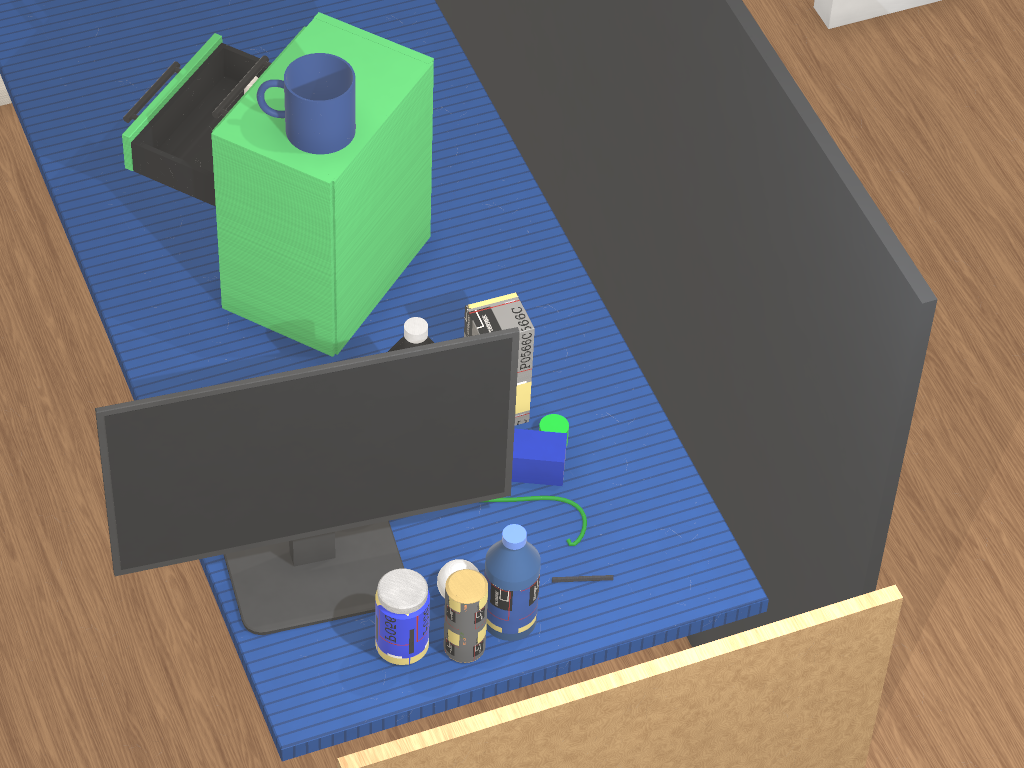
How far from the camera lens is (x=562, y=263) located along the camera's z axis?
13.734 ft

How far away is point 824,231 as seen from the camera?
3.667 meters

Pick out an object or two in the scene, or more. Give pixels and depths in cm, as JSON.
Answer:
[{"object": "monitor", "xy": [309, 471], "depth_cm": 365.5}]

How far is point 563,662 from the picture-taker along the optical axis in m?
3.740

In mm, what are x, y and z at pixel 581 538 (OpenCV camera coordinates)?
(91, 202, 3862)

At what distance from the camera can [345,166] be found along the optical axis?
382.1 cm

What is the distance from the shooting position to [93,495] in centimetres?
478.5

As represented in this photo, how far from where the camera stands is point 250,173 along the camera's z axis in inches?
152.30

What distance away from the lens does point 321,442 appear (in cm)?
362.0

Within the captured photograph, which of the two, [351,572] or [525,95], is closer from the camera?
[351,572]

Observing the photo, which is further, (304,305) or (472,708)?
(472,708)

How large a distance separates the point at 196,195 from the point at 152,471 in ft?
1.831

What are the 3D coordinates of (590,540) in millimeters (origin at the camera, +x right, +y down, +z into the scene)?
(103, 205, 3866)

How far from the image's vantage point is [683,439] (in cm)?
439.9

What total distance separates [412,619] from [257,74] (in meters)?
0.891

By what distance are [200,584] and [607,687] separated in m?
1.494

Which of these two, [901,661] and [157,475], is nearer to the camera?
[157,475]

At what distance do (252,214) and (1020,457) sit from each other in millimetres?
1577
